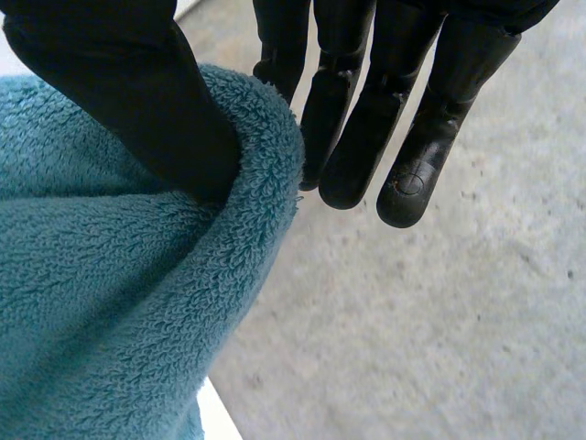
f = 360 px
Prompt: Can you tell how far the spot at [570, 324] is from the camera? I need it in centimetres. Roughly is fine.
Response: 54

Prompt: Please compare the spot at [217, 374] and the spot at [439, 370] and say which is nearer to the camera.
Response: spot at [439, 370]

Prompt: Next, the distance between the spot at [570, 324] and the spot at [363, 391]. I need it in centimetres. Roughly is fine.
Response: 33

